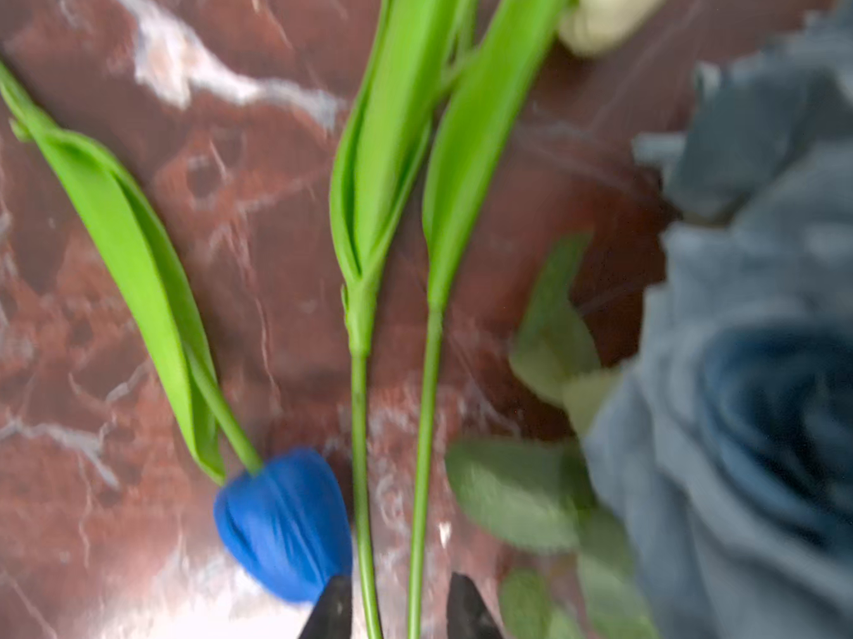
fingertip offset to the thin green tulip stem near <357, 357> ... 14 mm to the left; 25 mm up; 58 mm forward
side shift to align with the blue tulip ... 31 mm to the left
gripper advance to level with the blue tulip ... 20 mm
